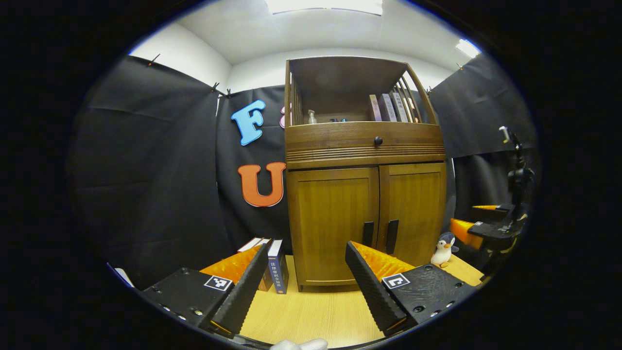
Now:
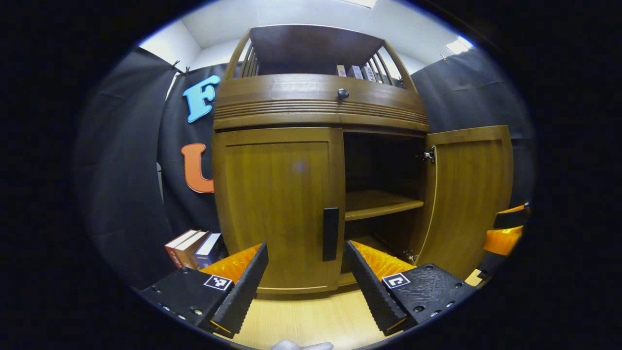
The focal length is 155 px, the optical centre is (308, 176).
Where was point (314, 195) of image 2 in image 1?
[359, 214]
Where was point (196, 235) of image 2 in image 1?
[261, 241]
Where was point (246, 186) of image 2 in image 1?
[313, 208]
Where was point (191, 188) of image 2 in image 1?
[248, 203]
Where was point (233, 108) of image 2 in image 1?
[300, 152]
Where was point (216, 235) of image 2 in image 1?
[279, 241]
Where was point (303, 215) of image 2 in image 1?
[351, 227]
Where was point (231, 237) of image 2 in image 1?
[299, 243]
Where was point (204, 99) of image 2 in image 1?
[253, 124]
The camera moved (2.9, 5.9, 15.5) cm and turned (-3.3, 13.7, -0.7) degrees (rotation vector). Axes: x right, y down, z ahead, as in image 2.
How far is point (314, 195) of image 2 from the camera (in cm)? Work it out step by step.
Match in image 1: (359, 214)
Lens distortion: too large to triangulate
Depth ≈ 31.1 cm
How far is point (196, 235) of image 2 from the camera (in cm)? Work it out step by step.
Match in image 1: (261, 241)
Lens distortion: too large to triangulate
Depth ≈ 37.3 cm
